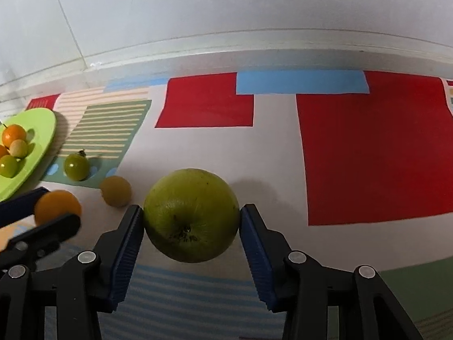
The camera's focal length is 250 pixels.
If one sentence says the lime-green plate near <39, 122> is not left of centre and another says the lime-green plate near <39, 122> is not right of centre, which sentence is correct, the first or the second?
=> the second
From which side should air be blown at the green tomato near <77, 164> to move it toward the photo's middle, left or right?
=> left
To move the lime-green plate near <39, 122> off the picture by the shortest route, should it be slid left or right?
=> left
